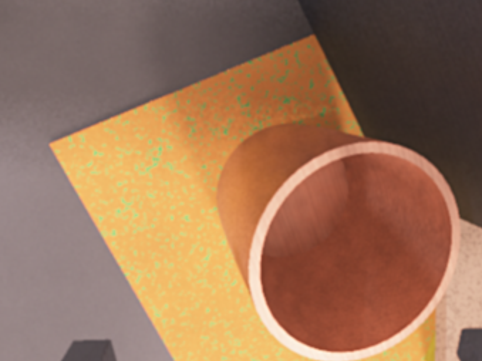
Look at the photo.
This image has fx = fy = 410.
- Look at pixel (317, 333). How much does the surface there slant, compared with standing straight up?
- 0 degrees
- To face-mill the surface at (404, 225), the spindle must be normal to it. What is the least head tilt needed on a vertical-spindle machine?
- 89 degrees
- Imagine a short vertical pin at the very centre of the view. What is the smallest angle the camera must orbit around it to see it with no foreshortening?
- 72 degrees
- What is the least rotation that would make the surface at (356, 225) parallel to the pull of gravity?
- 3 degrees
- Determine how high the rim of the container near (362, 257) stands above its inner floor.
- 8.2 cm
